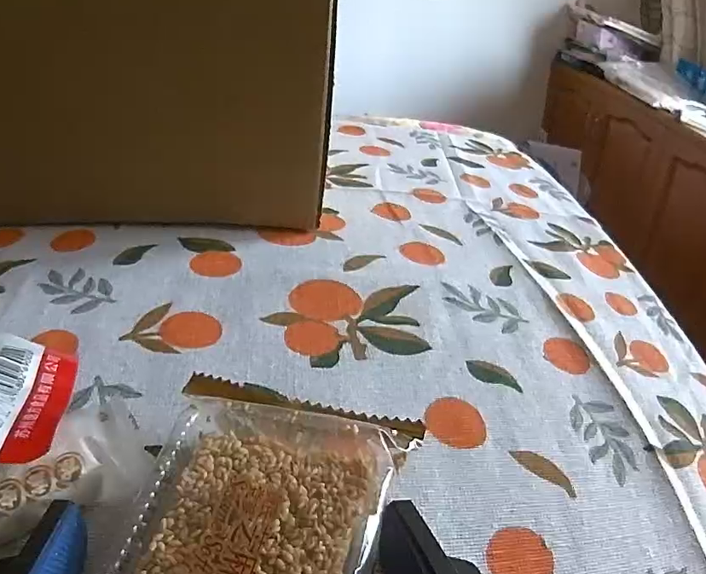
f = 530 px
- Could you work out the distance between the surface at (1, 269) and the surface at (514, 383)?
A) 7 cm
B) 21 cm
C) 12 cm
D) 36 cm
- B)
- Using depth, how far is the surface at (391, 101) from the surface at (81, 402)?
A) 205 cm
B) 329 cm
- A)
- Which one is closer up, the surface at (339, 154) or the surface at (1, 269)?
A) the surface at (339, 154)
B) the surface at (1, 269)
- B)
